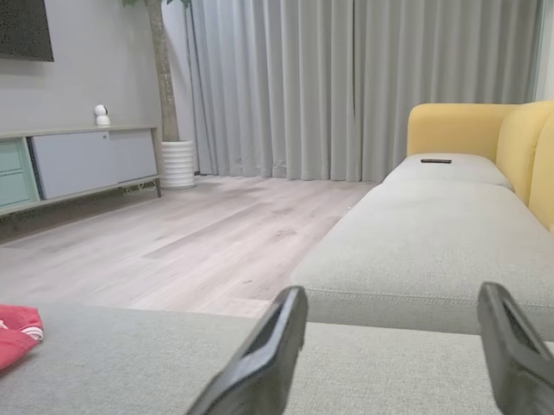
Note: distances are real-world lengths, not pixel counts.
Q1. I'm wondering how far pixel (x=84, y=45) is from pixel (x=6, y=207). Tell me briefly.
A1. About 137 cm, straight-line.

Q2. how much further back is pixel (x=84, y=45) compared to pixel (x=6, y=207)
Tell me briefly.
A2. By about 89 cm.

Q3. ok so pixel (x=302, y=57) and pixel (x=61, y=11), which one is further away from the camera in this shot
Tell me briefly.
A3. Looks like pixel (x=302, y=57).

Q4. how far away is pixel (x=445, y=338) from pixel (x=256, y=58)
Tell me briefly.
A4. About 385 cm apart.

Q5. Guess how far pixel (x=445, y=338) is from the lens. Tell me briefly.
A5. Close to 44 cm.

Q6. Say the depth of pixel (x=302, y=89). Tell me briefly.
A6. It's roughly 388 cm from the lens.

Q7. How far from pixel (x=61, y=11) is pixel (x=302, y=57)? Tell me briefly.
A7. Somewhere around 168 cm.

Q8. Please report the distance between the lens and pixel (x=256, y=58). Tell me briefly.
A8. About 400 cm from the camera.

